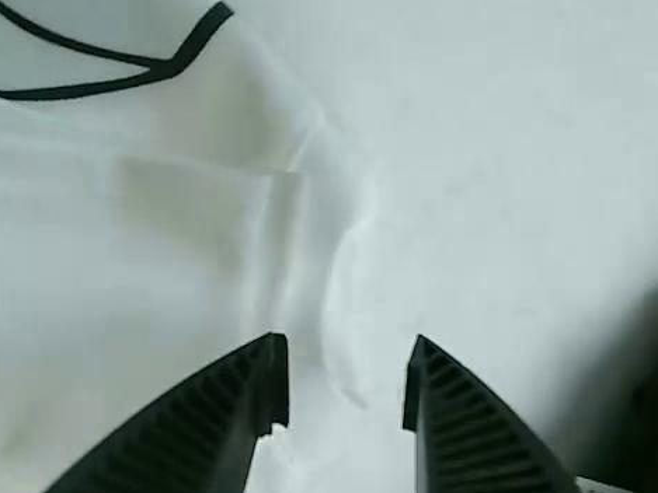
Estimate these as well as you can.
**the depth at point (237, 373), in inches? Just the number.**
4.7

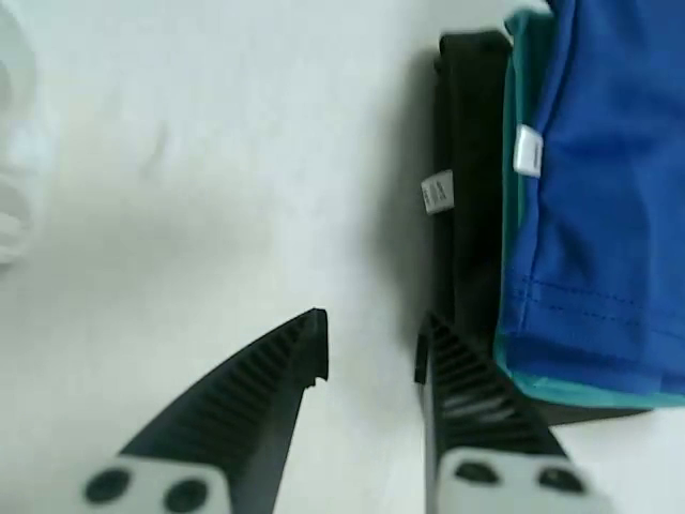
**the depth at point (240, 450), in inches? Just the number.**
3.3

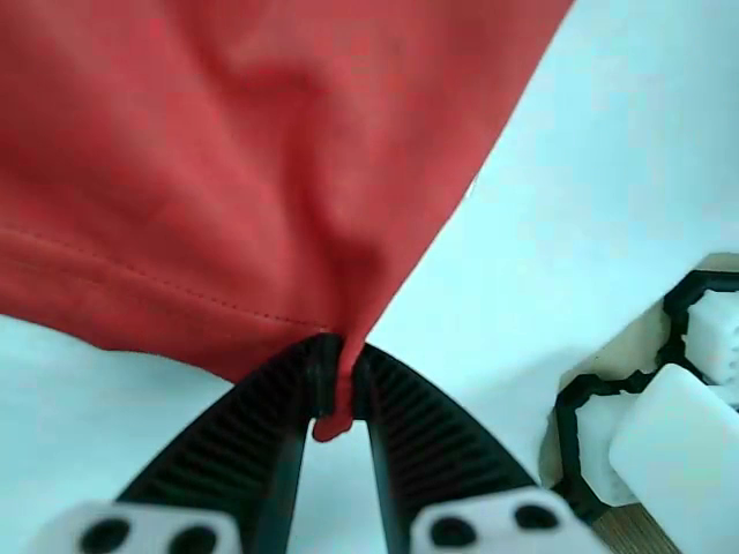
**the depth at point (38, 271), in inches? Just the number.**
4.6

